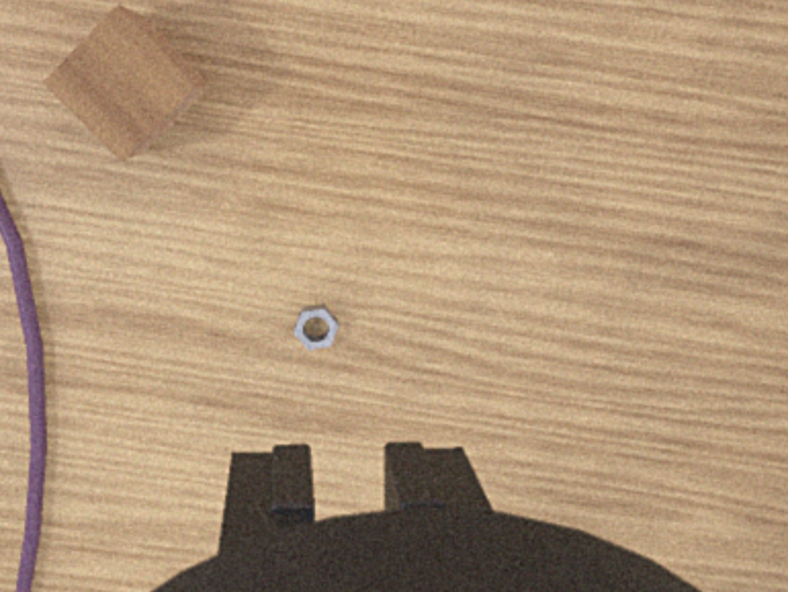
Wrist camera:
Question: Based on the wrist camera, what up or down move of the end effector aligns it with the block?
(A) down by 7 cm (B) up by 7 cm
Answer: B

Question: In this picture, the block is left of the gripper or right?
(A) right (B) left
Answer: B

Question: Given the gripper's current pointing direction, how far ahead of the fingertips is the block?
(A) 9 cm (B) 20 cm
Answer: A

